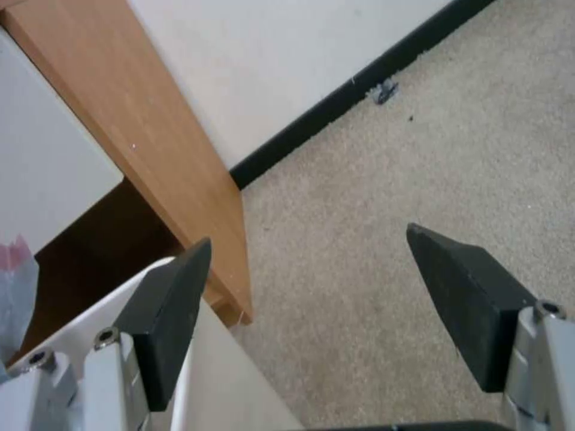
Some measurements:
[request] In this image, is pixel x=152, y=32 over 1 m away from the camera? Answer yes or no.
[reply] No
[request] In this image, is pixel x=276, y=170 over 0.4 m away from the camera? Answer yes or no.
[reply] Yes
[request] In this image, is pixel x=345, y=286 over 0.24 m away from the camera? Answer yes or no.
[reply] Yes
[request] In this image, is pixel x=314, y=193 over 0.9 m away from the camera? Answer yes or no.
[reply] No
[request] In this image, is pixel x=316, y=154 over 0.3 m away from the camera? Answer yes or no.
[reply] Yes
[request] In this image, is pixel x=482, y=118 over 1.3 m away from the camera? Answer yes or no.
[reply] No
